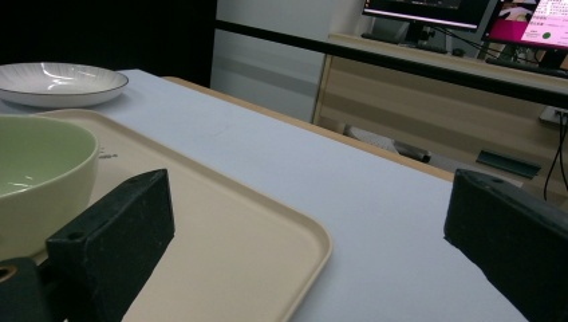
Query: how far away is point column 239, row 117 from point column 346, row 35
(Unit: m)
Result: 1.044 m
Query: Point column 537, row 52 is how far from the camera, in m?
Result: 1.506 m
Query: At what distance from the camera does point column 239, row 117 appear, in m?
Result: 0.494 m
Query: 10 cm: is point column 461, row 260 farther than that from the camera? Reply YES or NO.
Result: YES
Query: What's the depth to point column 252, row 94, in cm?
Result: 171.5 cm
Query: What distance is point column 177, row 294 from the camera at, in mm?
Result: 181 mm
